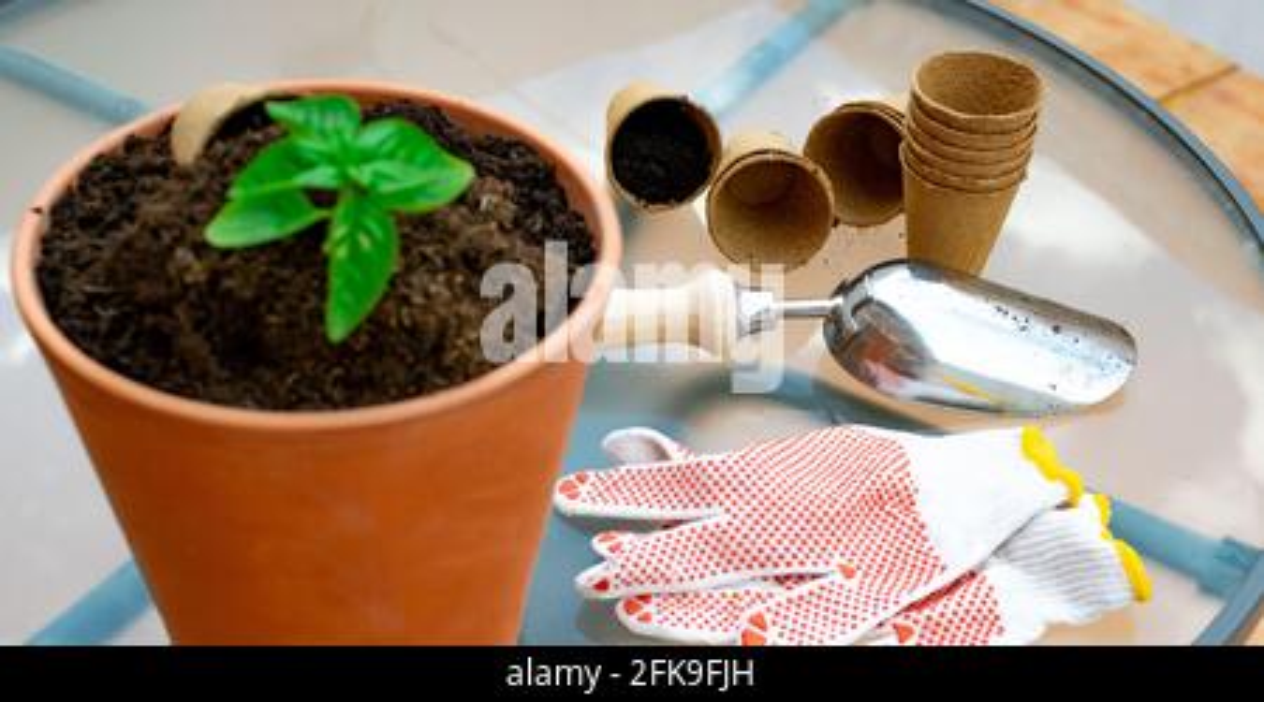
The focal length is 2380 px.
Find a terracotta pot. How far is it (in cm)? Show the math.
Location: (335, 475)
Endpoints: (99, 475), (560, 459)
Span in the image = sqrt((560 - 99)^2 + (475 - 459)^2) = 461 px
Actual span: about 15.1 cm
Distance = focal length * actual span / span in the image = 2380 * 15.1 / 461 = 78.0 cm
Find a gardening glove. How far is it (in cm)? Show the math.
Location: (950, 616)
Endpoints: (596, 548), (1147, 588)
Span in the image = sqrt((1147 - 596)^2 + (588 - 548)^2) = 552 px
Actual span: about 21.6 cm
Distance = focal length * actual span / span in the image = 2380 * 21.6 / 552 = 93.1 cm
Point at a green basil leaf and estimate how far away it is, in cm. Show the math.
Location: (358, 262)
Endpoints: (341, 341), (366, 197)
Span in the image = sqrt((366 - 341)^2 + (341 - 197)^2) = 146 px
Actual span: about 4.5 cm
Distance = focal length * actual span / span in the image = 2380 * 4.5 / 146 = 73.4 cm
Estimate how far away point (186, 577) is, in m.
0.811
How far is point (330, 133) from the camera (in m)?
0.757
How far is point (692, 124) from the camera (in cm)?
112.0
